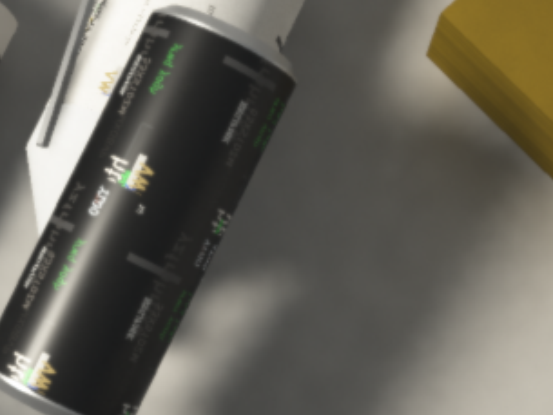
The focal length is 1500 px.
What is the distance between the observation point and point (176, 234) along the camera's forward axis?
18.23 inches

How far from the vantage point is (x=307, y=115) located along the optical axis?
58.8cm

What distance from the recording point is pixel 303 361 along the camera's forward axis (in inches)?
22.23

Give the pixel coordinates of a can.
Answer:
(138, 221)

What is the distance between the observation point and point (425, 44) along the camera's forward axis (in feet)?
1.955

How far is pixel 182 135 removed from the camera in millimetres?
461

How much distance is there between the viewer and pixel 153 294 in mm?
463

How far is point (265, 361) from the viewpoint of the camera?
1.852ft

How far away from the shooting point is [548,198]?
582 millimetres
